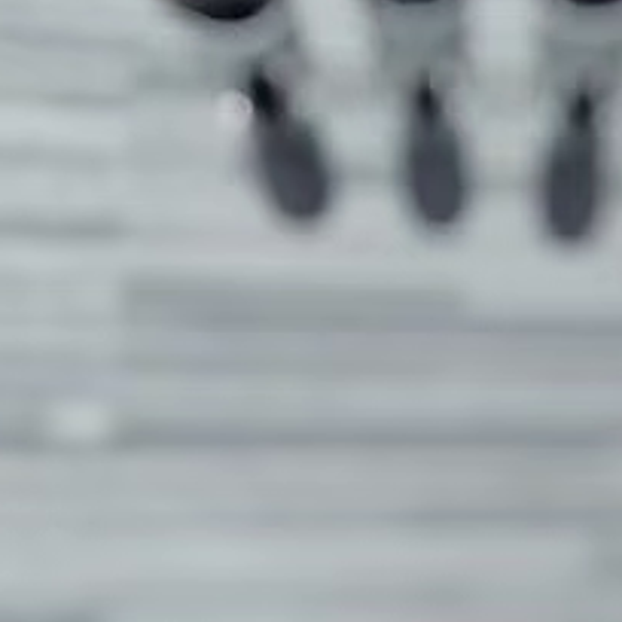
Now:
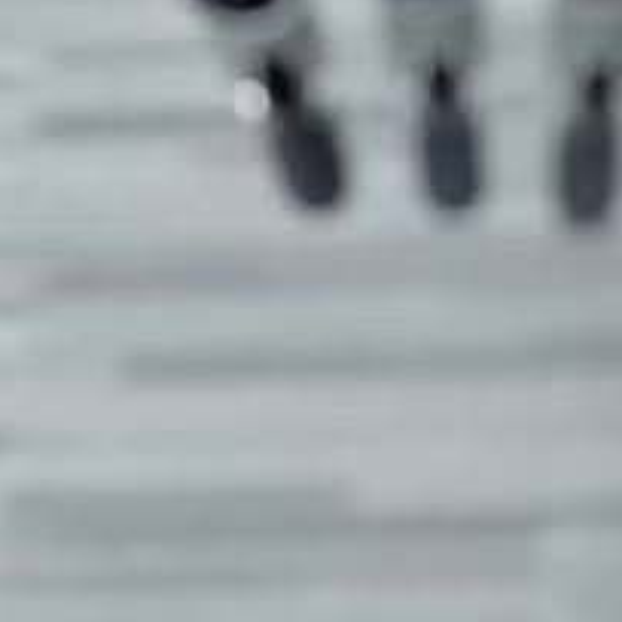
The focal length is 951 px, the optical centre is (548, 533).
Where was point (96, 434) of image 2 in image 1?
[202, 226]
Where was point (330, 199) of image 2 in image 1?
on the gripper
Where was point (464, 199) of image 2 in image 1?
on the gripper
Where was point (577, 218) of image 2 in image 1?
on the gripper
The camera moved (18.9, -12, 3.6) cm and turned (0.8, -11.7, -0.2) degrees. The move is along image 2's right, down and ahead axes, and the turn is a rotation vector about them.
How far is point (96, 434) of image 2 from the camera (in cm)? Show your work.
Match in image 1: (202, 226)
Lens distortion: small
Corrected for the turn = (202, 226) rotated by (-0.8, 11.7, 0.2) degrees = (411, 255)
Shift in x = 411 - 96 = 315 px
Pixels from centre = 411 - 548 = -137 px
Depth = (focal length * move right - pixels from centre * move ahead) / shift = (951 * 18.9 - (-137) * 3.6) / 315 = (17973.9 - (-493.2)) / 315 = 18467.1 / 315 = 58.6 cm
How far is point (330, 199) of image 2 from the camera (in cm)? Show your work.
Match in image 1: it moves with the camera, so can't triangulate
Depth ≈ 14.4 cm
